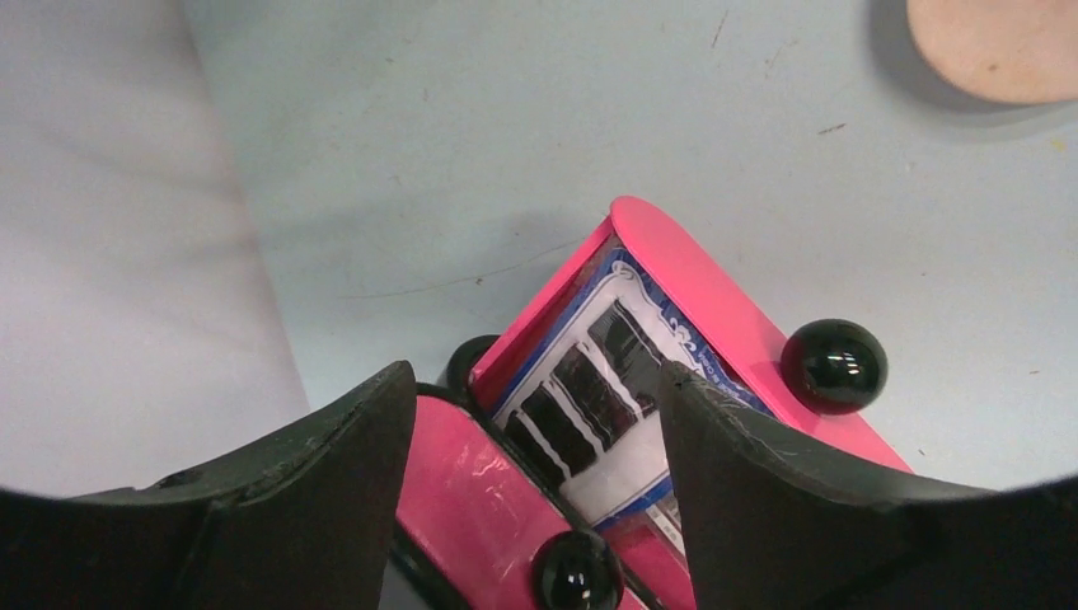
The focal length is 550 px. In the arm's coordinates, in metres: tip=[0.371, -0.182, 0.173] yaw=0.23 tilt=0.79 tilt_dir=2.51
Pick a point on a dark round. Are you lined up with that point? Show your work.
Dark round: pixel (833, 362)
Where the gripper would land if lowered straight down: (616, 320)
Offset right in the image ≈ 0.067 m
Offset up in the image ≈ -0.004 m
Image right, in the arm's axes = (cos(yaw), sin(yaw)) = (cos(0.23), sin(0.23)) = (0.974, 0.228)
Image up, in the arm's axes = (-sin(yaw), cos(yaw)) = (-0.228, 0.974)
Move = offset right × image right + offset up × image up = 0.067 × (0.974, 0.228) + (-0.004) × (-0.228, 0.974) = (0.066, 0.011) m
Goal = tip + move = (0.371, -0.182) + (0.066, 0.011) = (0.437, -0.171) m
Distance to move = √(0.066² + 0.011²) = 0.067 m
Lined up (within 0.02 m)? 0.067 ≥ 0.02, so no
